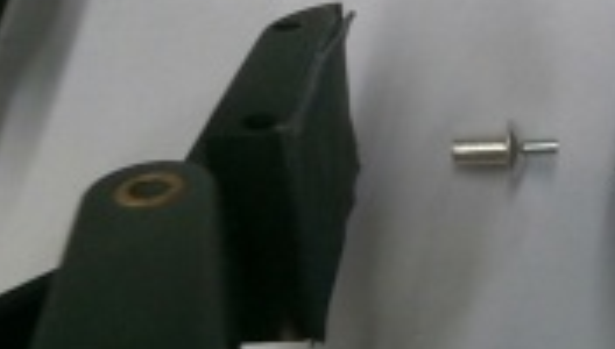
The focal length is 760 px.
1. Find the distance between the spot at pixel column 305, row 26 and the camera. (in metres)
0.102m
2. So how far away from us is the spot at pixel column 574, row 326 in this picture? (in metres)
0.120m
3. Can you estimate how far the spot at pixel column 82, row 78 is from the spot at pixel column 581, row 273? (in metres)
0.087m
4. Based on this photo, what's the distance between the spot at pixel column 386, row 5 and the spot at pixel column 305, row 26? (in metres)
0.027m
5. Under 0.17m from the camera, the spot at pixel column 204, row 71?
Yes
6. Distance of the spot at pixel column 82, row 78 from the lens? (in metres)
0.130m
